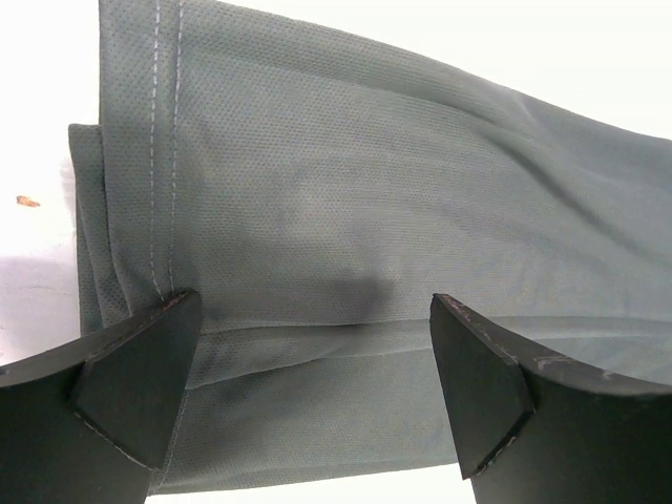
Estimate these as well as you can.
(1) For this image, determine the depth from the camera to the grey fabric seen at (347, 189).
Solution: 0.158 metres
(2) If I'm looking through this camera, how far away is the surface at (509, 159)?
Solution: 0.189 metres
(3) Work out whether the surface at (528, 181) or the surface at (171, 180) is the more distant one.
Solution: The surface at (528, 181)
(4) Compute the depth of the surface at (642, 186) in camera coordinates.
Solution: 0.232 metres
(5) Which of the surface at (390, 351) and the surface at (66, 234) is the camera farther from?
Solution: The surface at (390, 351)
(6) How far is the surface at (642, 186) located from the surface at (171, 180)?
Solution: 0.251 metres
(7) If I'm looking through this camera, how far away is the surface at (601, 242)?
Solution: 0.232 metres
